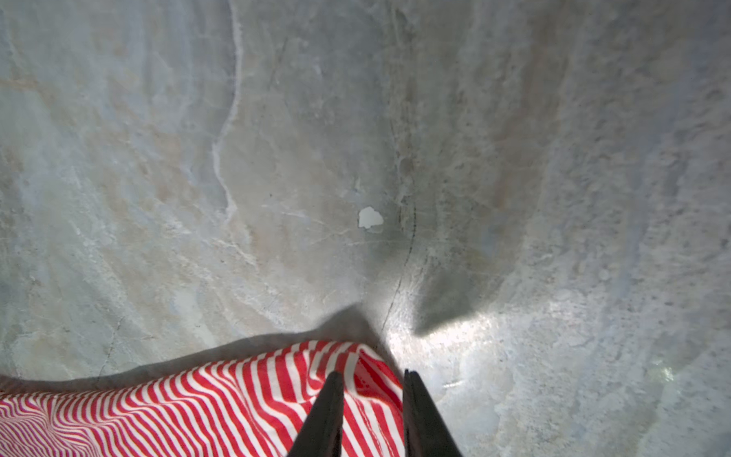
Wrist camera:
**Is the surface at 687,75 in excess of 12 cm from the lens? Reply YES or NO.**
NO.

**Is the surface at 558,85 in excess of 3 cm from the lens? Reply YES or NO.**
YES.

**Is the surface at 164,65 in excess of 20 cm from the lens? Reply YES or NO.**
NO.

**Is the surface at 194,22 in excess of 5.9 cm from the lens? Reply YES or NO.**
YES.

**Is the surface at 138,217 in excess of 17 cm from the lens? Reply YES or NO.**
NO.

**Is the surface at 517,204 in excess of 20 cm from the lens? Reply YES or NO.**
NO.

